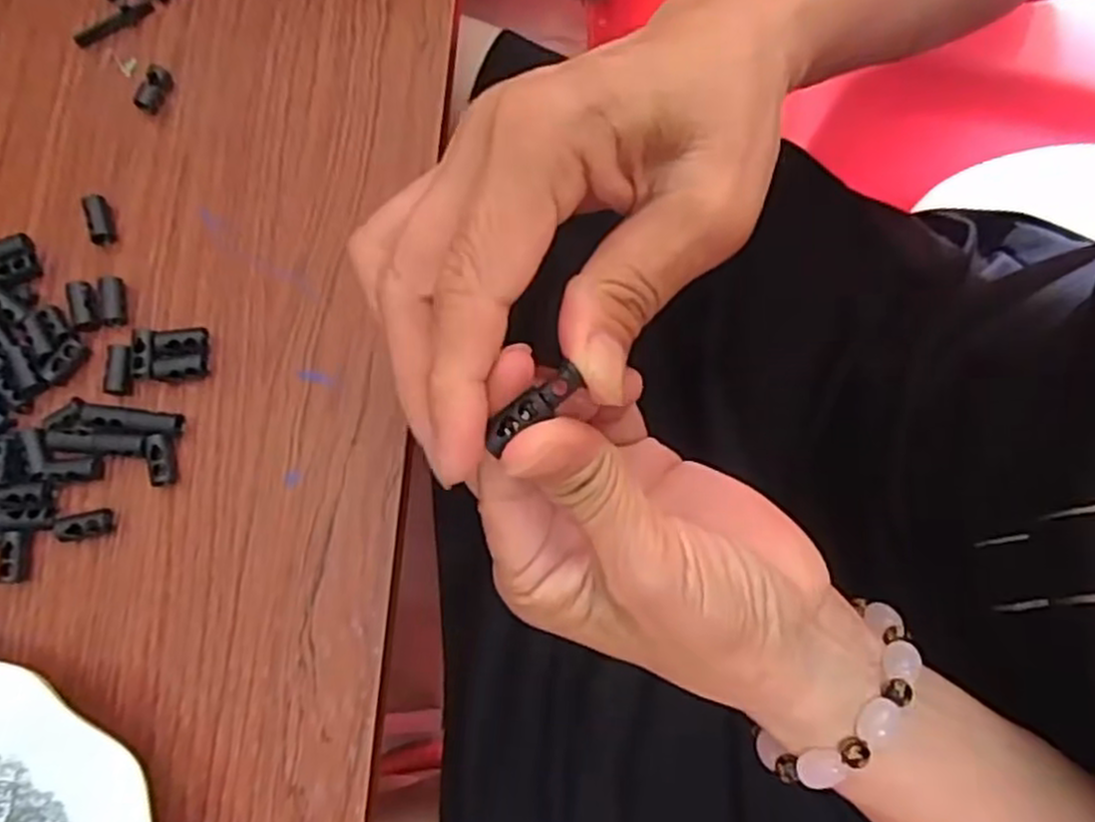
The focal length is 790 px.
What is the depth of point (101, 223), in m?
0.314
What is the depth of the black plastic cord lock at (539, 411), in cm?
19.3
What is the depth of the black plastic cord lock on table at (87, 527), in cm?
28.9
